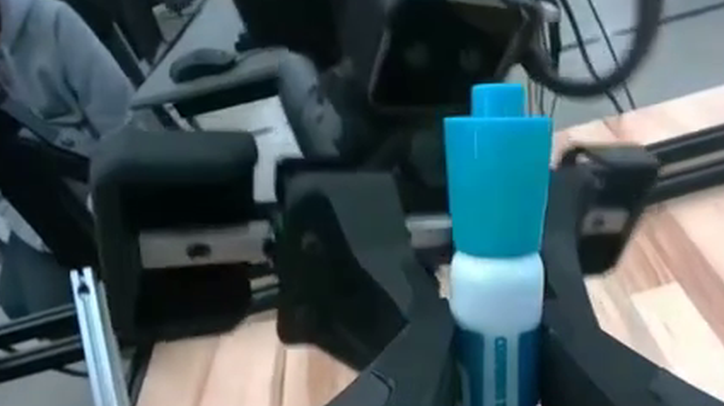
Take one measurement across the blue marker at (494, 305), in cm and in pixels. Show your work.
Real size ≈ 1.5 cm
Edges: (451, 305), (540, 305)
Size in the image = 540 − 451 = 89 px
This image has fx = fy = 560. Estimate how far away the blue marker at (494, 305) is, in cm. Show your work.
Depth = focal length × real size / size in the image = 560 × 1.5 / 89 = 9.4 cm
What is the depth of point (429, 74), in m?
0.17
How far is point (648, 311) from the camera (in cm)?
46.1
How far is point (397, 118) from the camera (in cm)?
17.4
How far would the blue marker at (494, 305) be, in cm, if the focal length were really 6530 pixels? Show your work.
Depth = focal length × real size / size in the image = 6530 × 1.5 / 89 = 110.1 cm
